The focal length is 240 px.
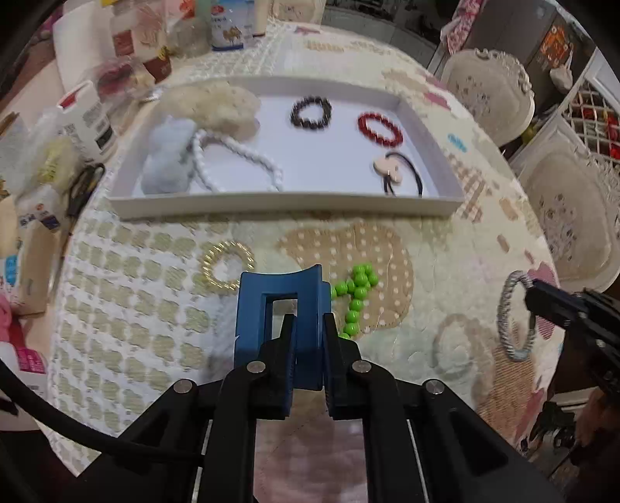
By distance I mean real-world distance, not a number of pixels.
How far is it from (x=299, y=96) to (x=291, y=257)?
24.3 cm

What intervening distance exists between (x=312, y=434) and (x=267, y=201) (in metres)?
0.17

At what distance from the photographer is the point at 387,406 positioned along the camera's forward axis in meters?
0.06

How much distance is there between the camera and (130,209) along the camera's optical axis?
0.15 meters

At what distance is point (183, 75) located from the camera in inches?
11.58

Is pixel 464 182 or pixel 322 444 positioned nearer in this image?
pixel 322 444

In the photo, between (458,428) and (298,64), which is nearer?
(458,428)

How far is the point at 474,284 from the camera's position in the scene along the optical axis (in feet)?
0.66

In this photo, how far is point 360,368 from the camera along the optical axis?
7.7 centimetres

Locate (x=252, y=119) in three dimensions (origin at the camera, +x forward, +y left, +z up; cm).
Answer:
(20.1, 5.7, 13.9)

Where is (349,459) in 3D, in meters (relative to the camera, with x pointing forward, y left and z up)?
(0.124, -0.028, -0.143)

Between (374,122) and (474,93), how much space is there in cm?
78.1

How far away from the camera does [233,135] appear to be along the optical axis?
0.688ft

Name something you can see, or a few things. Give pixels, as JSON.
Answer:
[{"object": "blue plastic block", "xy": [285, 310]}, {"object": "gold spiral hair tie", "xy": [228, 270]}]

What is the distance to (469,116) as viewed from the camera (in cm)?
39.5

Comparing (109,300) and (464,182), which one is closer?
(109,300)

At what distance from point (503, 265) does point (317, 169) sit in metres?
0.25

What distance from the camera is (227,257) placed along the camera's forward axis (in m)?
0.17
